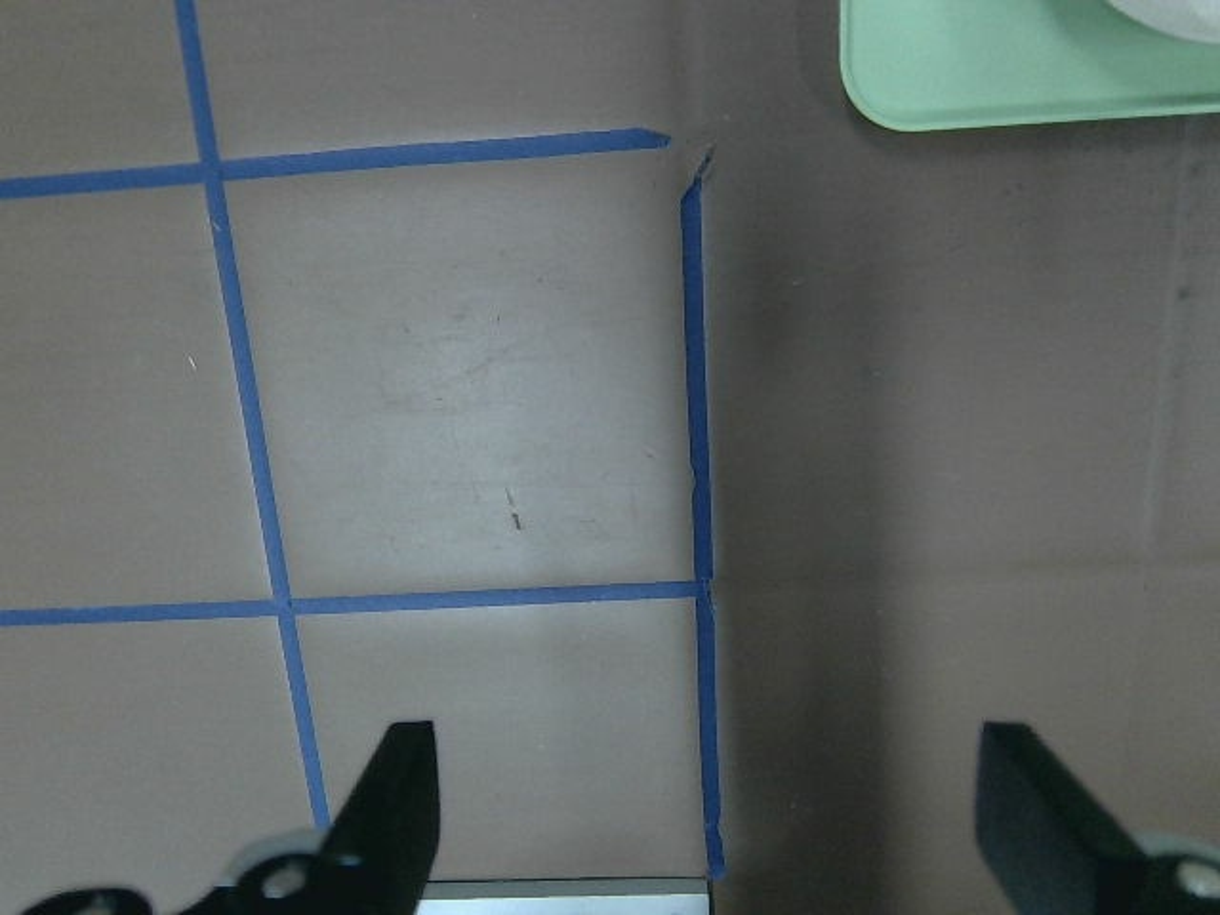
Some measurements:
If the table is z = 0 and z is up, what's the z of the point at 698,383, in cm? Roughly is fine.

0 cm

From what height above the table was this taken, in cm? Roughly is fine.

46 cm

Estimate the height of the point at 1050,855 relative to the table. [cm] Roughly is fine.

36 cm

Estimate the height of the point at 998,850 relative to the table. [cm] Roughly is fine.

35 cm

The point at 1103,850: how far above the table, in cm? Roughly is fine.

37 cm

